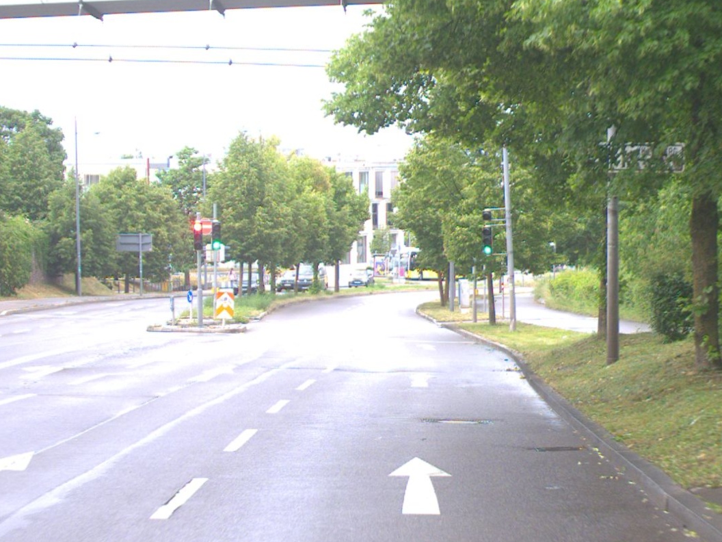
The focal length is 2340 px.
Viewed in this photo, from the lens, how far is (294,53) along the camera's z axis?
43.7m

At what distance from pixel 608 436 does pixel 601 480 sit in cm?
427

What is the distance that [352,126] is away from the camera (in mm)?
38717

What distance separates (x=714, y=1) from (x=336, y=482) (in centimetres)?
731

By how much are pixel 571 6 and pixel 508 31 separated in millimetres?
934

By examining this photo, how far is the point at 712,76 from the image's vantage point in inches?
881

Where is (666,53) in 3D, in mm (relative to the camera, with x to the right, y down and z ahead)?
(2877, -2033, 22037)

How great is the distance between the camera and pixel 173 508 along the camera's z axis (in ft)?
52.7

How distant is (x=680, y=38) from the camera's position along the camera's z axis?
2225cm

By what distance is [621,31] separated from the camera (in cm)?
2235

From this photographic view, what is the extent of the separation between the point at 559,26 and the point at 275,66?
27578mm

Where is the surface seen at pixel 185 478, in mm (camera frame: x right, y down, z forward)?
(-1379, 1617, 18461)

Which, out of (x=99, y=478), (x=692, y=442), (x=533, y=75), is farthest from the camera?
(x=533, y=75)

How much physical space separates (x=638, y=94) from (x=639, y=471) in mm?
5488

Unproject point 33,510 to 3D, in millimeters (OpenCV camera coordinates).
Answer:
(-2175, 1584, 15643)

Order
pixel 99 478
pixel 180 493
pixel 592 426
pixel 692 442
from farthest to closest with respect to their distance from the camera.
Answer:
pixel 592 426, pixel 692 442, pixel 99 478, pixel 180 493

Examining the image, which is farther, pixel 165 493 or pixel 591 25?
pixel 591 25

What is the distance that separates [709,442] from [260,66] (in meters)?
31.7

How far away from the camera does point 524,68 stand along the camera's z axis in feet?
87.7

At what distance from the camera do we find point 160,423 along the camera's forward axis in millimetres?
25155

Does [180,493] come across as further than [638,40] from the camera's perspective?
No

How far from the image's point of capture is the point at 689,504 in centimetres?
1540

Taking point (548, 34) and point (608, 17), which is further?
point (548, 34)
